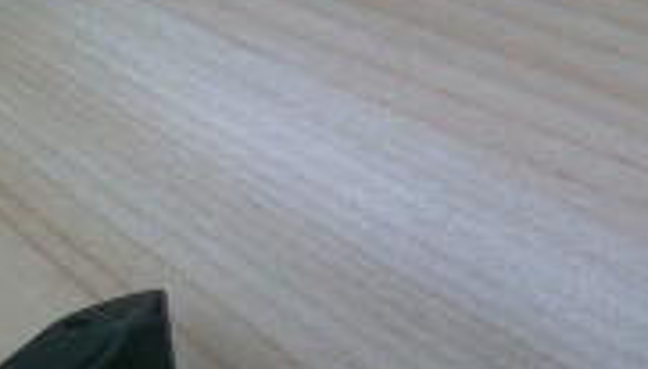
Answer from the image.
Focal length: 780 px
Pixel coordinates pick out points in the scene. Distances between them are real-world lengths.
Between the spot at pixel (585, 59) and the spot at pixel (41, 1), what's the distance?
Around 0.096 m
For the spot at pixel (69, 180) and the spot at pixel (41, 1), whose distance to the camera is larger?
The spot at pixel (41, 1)
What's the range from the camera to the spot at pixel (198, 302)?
Around 0.113 m
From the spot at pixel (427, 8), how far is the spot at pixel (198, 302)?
Around 0.065 m
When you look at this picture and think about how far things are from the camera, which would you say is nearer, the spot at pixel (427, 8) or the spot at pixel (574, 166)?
The spot at pixel (574, 166)
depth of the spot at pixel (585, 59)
Around 0.129 m
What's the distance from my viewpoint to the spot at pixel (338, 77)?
Around 0.133 m
